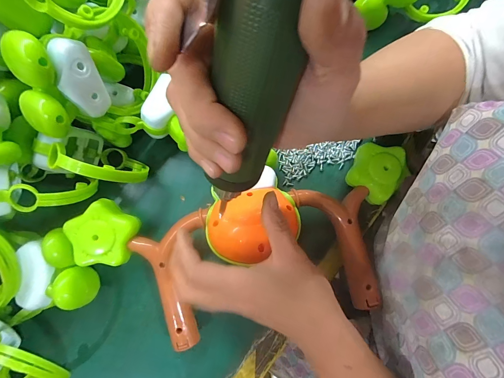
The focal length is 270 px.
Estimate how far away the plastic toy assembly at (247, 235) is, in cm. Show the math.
Edges: (129, 241), (407, 174)
Real span ≈ 29.0 cm
Span in pixels = sqrt((407 - 129)^2 + (241 - 174)^2) = 286 px
Depth = focal length * real span / span in pixels = 270 * 29.0 / 286 = 27.4 cm
